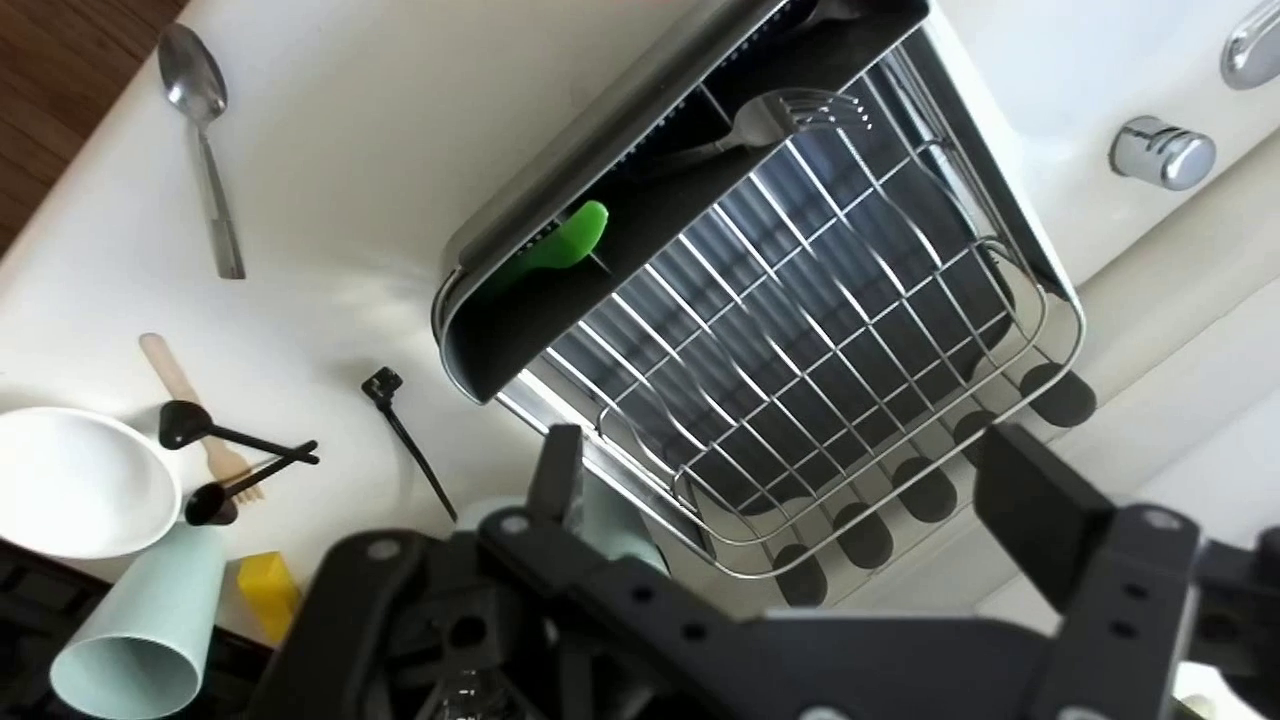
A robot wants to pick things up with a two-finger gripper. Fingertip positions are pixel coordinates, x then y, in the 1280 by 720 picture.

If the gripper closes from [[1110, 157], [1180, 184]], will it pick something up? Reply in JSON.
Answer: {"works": true}

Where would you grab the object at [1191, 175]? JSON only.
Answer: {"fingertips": [[1132, 192], [1184, 111]]}

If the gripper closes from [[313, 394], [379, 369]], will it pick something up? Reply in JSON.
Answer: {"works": false, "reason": "finger_hits_object"}

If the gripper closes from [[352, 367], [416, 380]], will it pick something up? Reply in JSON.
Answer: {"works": true}

